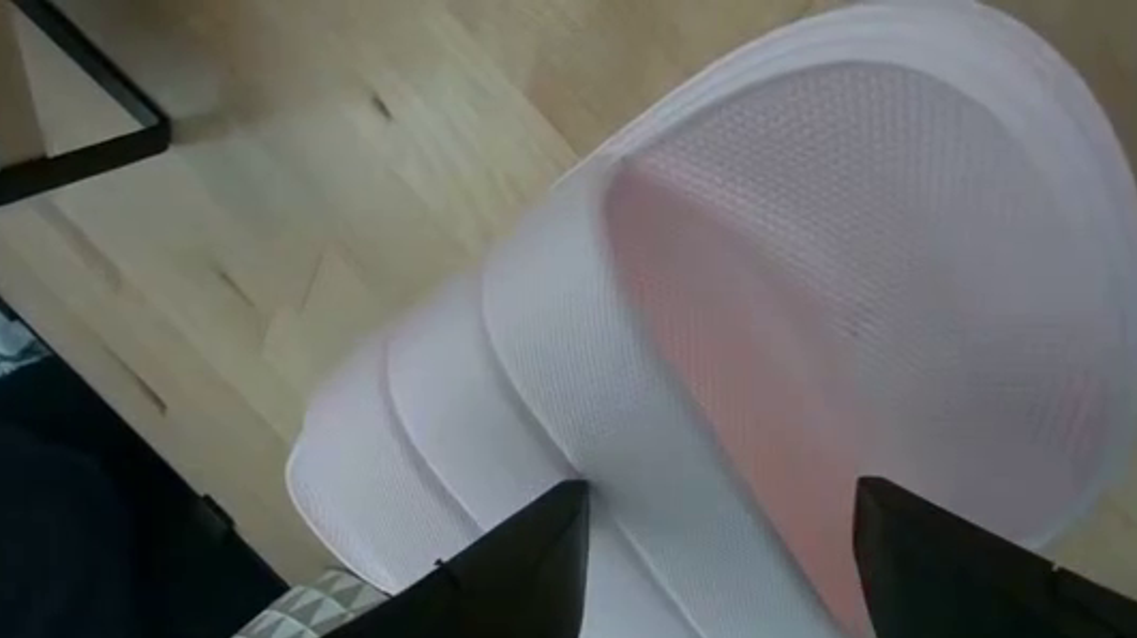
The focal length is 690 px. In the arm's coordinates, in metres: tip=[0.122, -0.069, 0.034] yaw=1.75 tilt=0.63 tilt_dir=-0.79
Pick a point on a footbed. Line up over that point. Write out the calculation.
Footbed: at (711, 559)
Where the gripper would land: (725, 495)
Error right in the image ≈ -0.001 m
Error up in the image ≈ -0.015 m
Image right, in the arm's axes = (cos(yaw), sin(yaw)) = (cos(1.75), sin(1.75)) = (-0.178, 0.984)
Image up, in the arm's axes = (-sin(yaw), cos(yaw)) = (-0.984, -0.178)
Move = error right · image right + error up · image up = -0.001 · (-0.178, 0.984) + (-0.015) · (-0.984, -0.178) = (0.015, 0.002) m
Goal = tip + move = (0.122, -0.069) + (0.015, 0.002) = (0.137, -0.067) m
Length of the move = √(0.015² + 0.002²) = 0.015 m
Lined up to begin with (within 0.02 m)? 0.015 < 0.02, so yes
